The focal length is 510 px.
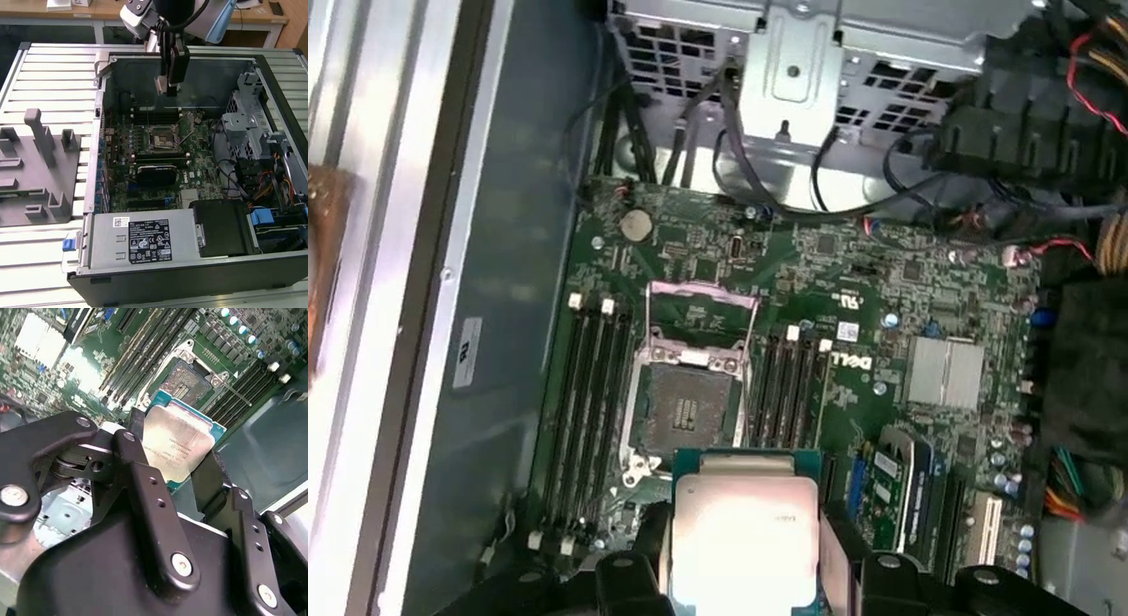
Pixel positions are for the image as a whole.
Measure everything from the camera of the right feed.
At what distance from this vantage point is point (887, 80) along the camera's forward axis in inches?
11.11

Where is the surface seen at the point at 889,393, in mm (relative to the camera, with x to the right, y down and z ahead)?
(110, 55, 329)

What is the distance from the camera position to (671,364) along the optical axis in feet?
1.063

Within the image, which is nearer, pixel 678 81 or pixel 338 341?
pixel 678 81

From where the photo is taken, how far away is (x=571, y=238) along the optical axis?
0.332m

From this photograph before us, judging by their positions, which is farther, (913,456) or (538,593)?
(913,456)

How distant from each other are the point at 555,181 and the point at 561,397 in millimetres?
132

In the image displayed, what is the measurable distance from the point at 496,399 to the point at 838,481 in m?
0.211

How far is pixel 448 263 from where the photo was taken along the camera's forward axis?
18.0 centimetres

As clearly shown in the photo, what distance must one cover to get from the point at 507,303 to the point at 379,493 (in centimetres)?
10.1

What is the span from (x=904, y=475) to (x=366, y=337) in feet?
1.162

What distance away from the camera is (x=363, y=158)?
353mm

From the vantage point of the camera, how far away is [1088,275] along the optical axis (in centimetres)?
29.9

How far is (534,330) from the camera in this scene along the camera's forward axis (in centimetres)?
29.6

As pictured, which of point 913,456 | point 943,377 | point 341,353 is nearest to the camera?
point 913,456

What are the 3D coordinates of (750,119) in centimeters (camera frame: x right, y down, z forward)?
(1.6, -9.3, 25.4)

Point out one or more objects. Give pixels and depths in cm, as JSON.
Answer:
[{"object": "motherboard", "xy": [872, 284], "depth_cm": 33.3}]

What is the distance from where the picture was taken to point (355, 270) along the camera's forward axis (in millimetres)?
349
